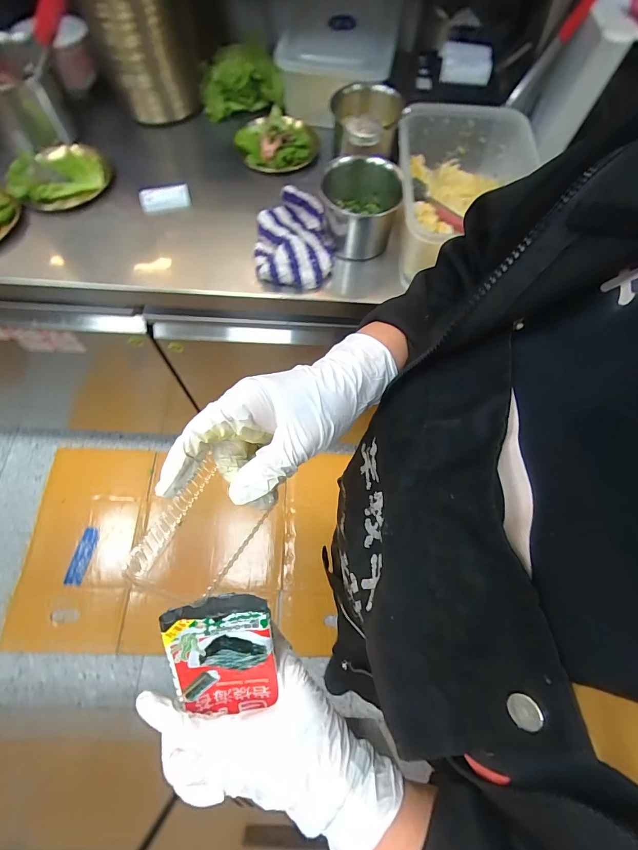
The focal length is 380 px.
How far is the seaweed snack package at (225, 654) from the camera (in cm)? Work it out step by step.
Edges: (221, 595), (221, 714)
Physical size ≈ 8.4 cm
Size in the image = 714 - 595 = 119 px
Depth = focal length · physical size / size in the image = 380 · 8.4 / 119 = 26.8 cm
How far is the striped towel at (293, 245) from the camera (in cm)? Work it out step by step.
Edges: (293, 186), (293, 290)
Physical size ≈ 17.7 cm
Size in the image = 290 - 186 = 104 px
Depth = focal length · physical size / size in the image = 380 · 17.7 / 104 = 64.7 cm
